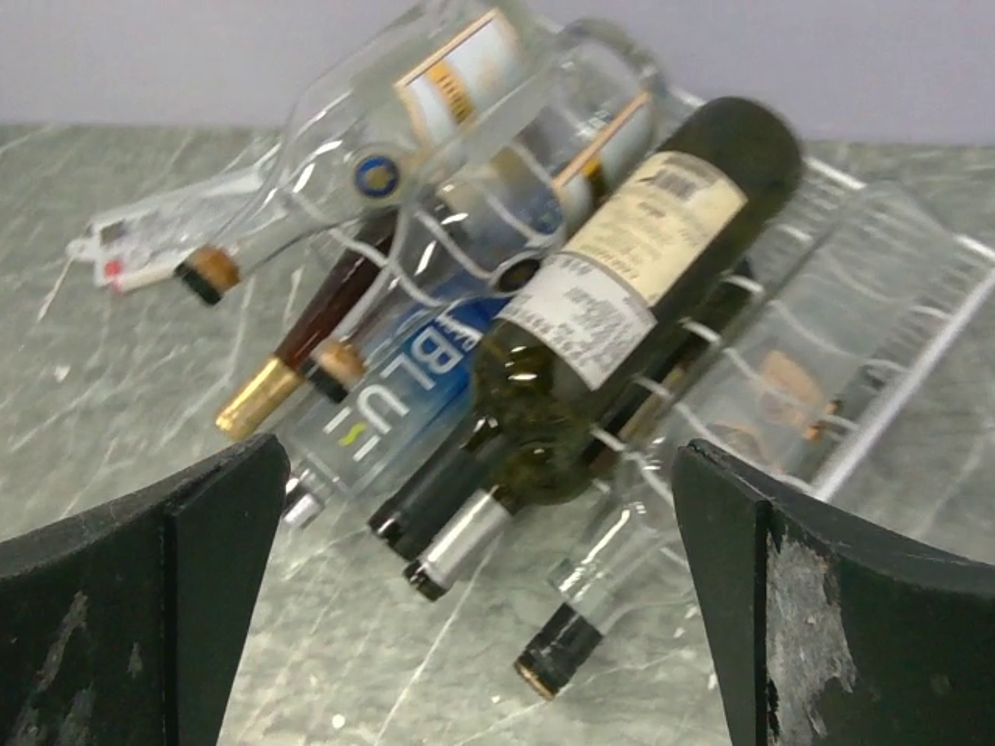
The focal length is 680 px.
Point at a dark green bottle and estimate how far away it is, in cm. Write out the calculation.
Position in the image: (585, 327)
Edges: (378, 535), (787, 126)
Size in the image = √((787 − 378)² + (535 − 126)²) = 578 px
Real size ≈ 28.8 cm
Depth = focal length × real size / size in the image = 680 × 28.8 / 578 = 33.9 cm
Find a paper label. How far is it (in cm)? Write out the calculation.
Position in the image: (470, 70)
Edges: (440, 49), (486, 108)
Size in the image = √((486 − 440)² + (108 − 49)²) = 75 px
Real size ≈ 4.0 cm
Depth = focal length × real size / size in the image = 680 × 4.0 / 75 = 36.3 cm
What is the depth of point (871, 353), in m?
0.323
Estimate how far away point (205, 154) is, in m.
0.634
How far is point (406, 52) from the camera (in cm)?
38.1
